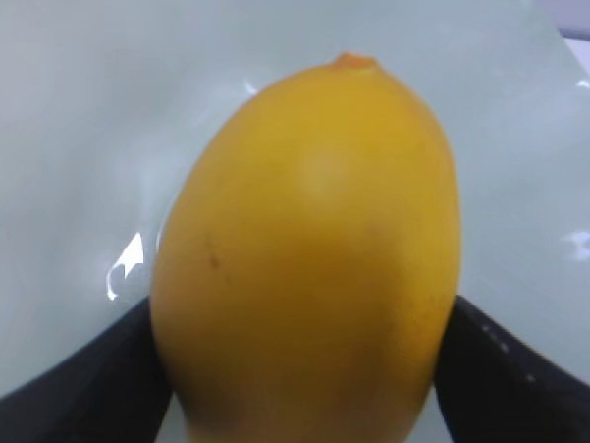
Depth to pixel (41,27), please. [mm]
around 122 mm

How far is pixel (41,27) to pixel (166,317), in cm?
around 8.4 cm

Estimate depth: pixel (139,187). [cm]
around 16.5 cm

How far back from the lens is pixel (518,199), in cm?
around 15.5 cm

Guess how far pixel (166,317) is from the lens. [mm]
around 93 mm

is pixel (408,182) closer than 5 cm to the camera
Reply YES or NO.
NO

